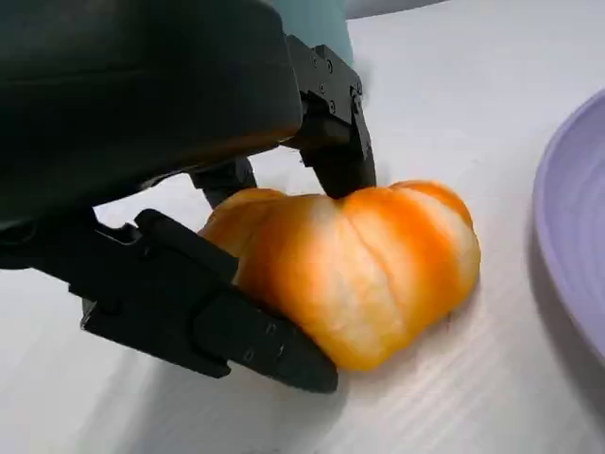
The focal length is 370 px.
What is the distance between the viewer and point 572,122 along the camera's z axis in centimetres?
13.8

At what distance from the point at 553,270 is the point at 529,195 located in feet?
0.21

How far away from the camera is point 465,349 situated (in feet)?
0.41

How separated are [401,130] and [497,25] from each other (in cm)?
13.2

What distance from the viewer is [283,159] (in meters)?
0.23

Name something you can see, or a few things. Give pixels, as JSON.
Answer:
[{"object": "bread", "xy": [359, 261]}]

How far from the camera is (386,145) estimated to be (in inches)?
8.34

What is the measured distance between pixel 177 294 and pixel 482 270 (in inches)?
4.47

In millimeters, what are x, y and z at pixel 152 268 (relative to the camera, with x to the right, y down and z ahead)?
(-34, 9, 81)

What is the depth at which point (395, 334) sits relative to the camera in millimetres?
111

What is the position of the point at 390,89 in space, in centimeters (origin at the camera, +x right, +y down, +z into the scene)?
(5.6, -9.4, 25.0)

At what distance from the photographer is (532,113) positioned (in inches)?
7.58

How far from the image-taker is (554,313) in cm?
12.5

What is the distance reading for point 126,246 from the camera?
0.08 m

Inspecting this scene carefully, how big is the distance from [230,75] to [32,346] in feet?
0.66

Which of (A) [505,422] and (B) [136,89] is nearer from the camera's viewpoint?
(B) [136,89]

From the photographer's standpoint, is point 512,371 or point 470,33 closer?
point 512,371

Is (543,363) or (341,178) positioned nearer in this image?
(543,363)
